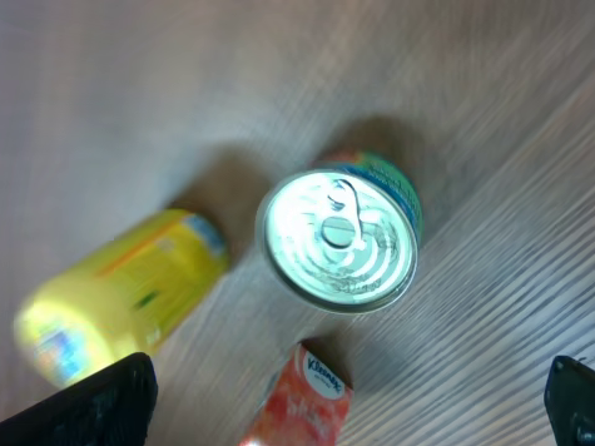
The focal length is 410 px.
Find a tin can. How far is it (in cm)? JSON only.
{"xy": [102, 313], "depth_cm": 16.9}
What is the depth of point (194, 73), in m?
0.201
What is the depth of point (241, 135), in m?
0.210
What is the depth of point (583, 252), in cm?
18.9
